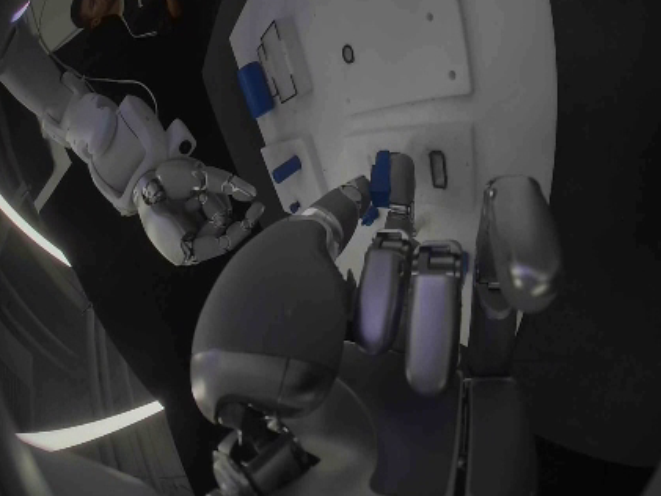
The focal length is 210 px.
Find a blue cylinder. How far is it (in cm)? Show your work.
Location: (251, 79)
Endpoints: (247, 65), (265, 114)
Apparent span = sqrt((265 - 247)^2 + (114 - 65)^2) = 52 px
Physical span ≈ 5.8 cm
Distance from the camera = focal length * physical span / apparent span = 210 * 5.8 / 52 = 23.4 cm
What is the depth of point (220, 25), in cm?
28.3
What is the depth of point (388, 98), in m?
0.144
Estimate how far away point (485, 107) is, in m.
0.107
